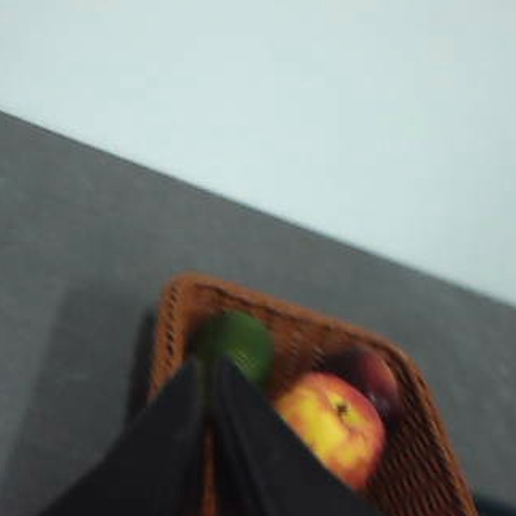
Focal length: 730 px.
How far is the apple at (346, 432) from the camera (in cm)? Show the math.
Real span ≈ 6.2 cm
Endpoints: (296, 382), (377, 463)
Apparent span = √((377 − 296)² + (463 − 382)²) = 115 px
Depth = focal length × real span / apparent span = 730 × 6.2 / 115 = 39.4 cm
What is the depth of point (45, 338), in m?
0.483
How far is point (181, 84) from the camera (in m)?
0.742
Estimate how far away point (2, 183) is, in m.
0.641
